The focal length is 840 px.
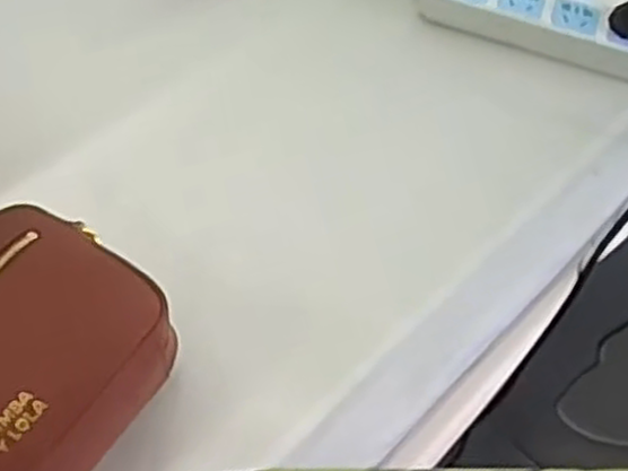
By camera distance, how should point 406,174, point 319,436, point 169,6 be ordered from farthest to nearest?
1. point 169,6
2. point 406,174
3. point 319,436

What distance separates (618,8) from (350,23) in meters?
0.20

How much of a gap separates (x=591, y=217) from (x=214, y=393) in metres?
0.28

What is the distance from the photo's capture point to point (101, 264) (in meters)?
0.42

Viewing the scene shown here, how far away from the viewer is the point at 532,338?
638mm

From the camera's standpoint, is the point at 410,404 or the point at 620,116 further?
the point at 620,116

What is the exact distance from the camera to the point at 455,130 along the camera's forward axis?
0.58m

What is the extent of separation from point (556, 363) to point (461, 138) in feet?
2.79

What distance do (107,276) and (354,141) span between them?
0.22 metres

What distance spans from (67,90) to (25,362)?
0.25m

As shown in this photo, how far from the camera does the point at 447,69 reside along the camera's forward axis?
24.00 inches

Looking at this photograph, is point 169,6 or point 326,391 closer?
point 326,391

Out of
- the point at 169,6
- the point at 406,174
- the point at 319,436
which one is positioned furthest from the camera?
the point at 169,6

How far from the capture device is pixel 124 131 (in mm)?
568

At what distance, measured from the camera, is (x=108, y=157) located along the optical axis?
55.5 cm

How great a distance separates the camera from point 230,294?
0.51 metres

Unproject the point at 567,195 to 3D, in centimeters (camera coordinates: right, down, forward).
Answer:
(16.8, -2.8, 57.1)

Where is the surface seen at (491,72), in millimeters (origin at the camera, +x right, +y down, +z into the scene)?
(128, -118, 605)

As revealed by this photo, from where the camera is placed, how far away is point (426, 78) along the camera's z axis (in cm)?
60.7

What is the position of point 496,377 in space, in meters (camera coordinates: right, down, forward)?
(0.127, 0.098, 0.613)

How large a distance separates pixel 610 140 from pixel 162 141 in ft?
1.00

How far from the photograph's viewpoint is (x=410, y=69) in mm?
613

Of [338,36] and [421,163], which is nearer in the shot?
[421,163]
